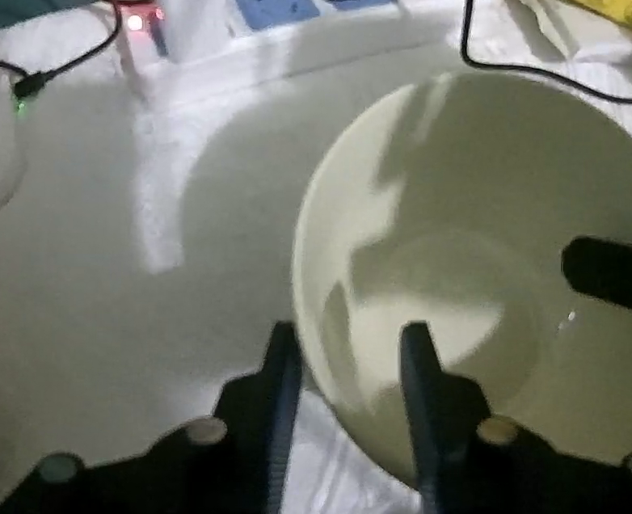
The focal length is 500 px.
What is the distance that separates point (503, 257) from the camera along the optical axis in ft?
0.58

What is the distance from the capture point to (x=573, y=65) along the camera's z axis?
23.6cm

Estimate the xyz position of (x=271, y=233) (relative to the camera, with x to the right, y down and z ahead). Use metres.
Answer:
(-0.017, -0.009, 0.186)

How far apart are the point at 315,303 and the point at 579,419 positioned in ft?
0.29

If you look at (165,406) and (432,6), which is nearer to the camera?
(165,406)

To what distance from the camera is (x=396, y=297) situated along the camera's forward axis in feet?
0.56

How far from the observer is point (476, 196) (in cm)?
16.8

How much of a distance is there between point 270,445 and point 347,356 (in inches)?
2.56

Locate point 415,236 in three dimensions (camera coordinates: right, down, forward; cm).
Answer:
(3.6, -0.7, 17.6)

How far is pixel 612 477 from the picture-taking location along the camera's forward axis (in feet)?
0.22

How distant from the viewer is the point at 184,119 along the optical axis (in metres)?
0.20

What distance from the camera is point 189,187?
191mm

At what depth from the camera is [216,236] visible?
0.602 feet

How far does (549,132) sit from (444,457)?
11.3cm

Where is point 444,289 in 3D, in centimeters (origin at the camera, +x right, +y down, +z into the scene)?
(4.5, 1.2, 17.2)

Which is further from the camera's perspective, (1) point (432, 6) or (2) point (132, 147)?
(1) point (432, 6)

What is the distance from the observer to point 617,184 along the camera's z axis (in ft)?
0.45

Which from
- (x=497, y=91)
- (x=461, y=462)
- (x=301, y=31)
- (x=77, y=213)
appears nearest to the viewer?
(x=461, y=462)

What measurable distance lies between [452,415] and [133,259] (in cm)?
13.2

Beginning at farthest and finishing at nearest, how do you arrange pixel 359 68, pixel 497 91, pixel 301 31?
1. pixel 359 68
2. pixel 301 31
3. pixel 497 91

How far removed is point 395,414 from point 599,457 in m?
0.07

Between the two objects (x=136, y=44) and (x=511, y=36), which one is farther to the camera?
(x=511, y=36)

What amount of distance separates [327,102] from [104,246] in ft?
0.38
